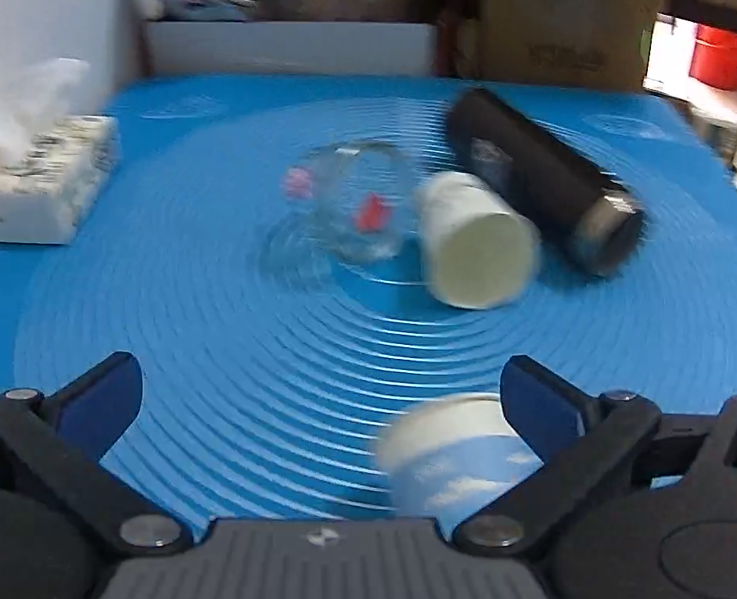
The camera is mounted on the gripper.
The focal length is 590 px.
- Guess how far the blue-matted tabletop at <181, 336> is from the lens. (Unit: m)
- 0.34m.
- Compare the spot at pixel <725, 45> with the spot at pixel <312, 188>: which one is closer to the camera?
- The spot at pixel <312, 188>.
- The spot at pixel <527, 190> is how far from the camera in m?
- 0.40m.
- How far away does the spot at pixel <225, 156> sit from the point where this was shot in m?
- 0.51m.
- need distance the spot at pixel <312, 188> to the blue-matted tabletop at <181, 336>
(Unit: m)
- 0.12m.
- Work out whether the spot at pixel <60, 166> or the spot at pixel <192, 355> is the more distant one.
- The spot at pixel <60, 166>.
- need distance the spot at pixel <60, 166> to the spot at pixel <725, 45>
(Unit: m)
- 2.32m.
